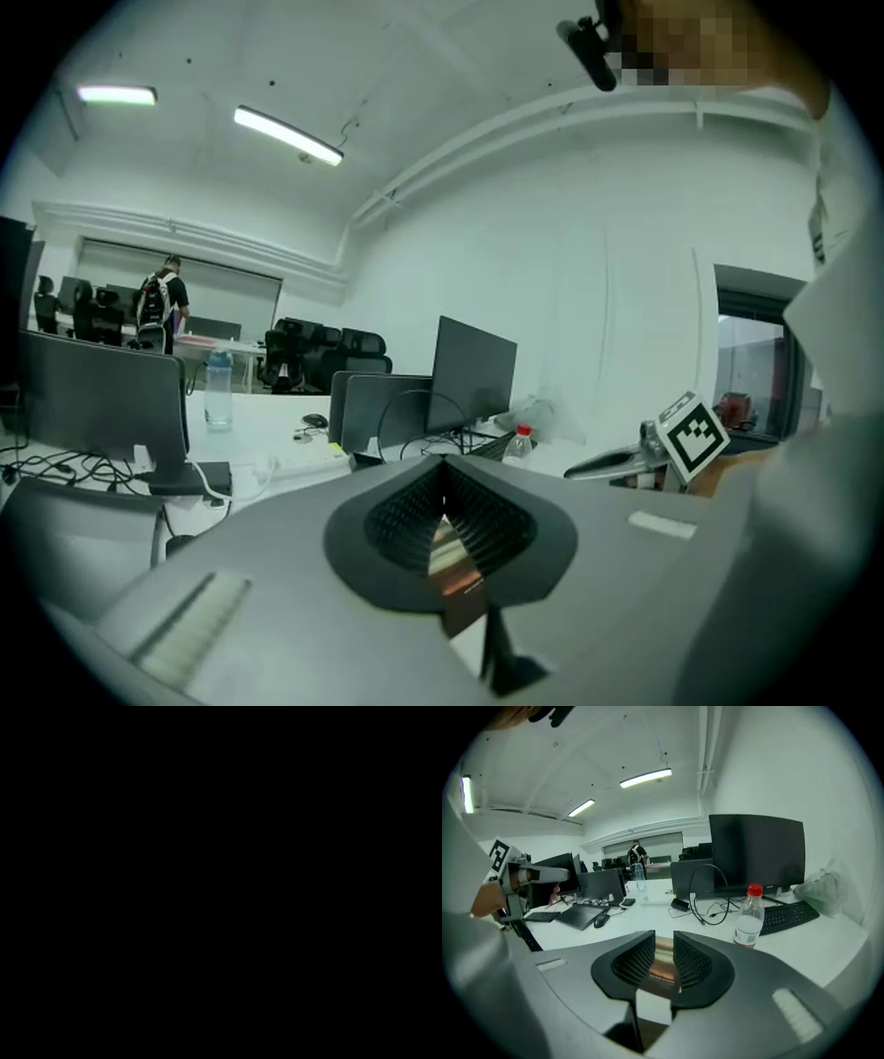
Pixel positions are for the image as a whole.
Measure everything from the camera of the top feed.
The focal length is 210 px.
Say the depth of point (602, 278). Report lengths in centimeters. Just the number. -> 98.1
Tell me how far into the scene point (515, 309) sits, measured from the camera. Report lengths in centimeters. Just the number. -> 134.2
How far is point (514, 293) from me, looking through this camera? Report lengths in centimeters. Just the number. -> 136.2
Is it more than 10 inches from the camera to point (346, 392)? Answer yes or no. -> yes
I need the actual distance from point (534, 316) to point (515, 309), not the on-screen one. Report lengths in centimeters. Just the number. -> 14.7
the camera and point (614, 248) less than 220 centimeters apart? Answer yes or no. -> yes
